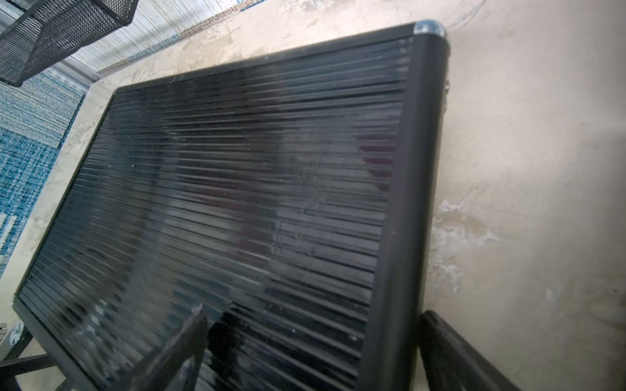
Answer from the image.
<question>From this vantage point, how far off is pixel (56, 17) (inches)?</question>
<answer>9.6 in</answer>
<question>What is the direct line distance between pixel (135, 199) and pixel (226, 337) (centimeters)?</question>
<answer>13.1 cm</answer>
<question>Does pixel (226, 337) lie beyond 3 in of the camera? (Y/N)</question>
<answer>Y</answer>
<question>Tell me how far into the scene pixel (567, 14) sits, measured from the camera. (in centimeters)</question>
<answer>14.0 cm</answer>
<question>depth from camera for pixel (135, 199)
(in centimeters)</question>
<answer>17.4 cm</answer>
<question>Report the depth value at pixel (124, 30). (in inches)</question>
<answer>16.4 in</answer>
